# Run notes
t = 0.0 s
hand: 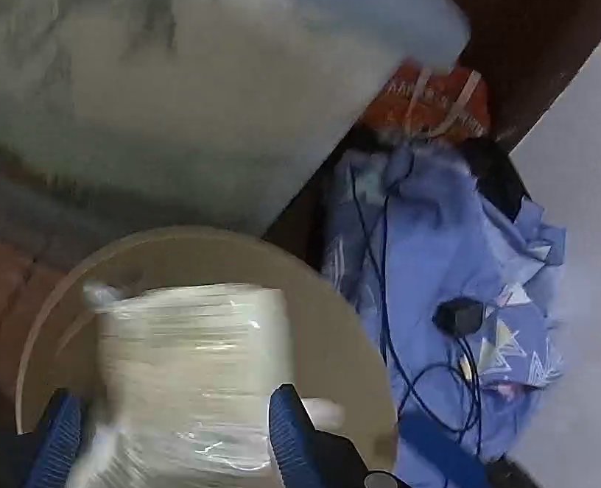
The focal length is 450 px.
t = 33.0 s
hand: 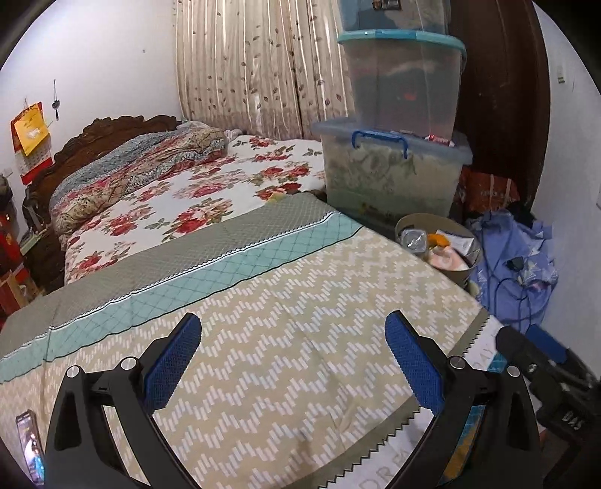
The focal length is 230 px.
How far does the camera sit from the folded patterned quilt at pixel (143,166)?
approximately 1244 mm

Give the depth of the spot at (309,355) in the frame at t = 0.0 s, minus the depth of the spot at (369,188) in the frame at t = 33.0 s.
-348 mm

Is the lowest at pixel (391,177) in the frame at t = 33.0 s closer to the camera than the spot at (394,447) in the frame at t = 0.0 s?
nope

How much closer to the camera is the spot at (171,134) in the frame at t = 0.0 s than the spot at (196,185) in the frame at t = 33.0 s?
764 mm

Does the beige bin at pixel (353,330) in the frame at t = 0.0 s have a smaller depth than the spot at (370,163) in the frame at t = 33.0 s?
yep

